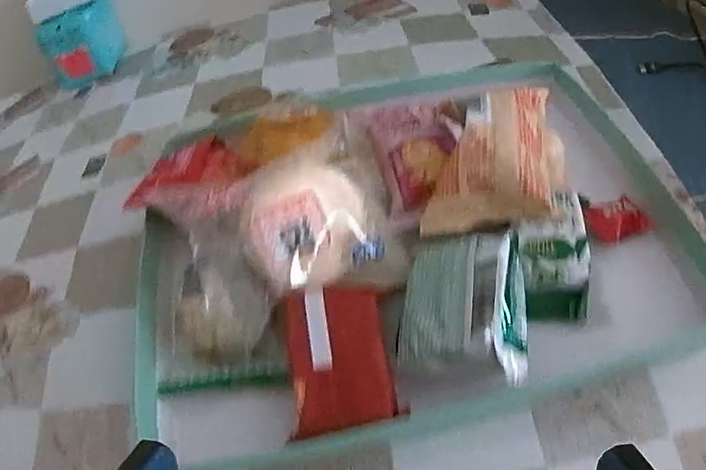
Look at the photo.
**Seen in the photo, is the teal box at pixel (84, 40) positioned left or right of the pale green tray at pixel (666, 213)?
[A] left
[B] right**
A

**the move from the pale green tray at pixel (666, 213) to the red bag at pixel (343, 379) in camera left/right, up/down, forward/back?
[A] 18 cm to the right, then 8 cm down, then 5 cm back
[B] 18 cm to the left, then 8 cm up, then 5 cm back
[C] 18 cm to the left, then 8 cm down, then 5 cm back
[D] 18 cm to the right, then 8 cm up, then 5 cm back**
C

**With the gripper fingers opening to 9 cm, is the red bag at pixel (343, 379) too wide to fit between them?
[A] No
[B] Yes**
A

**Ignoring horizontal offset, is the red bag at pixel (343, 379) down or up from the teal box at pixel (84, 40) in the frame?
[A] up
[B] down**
B

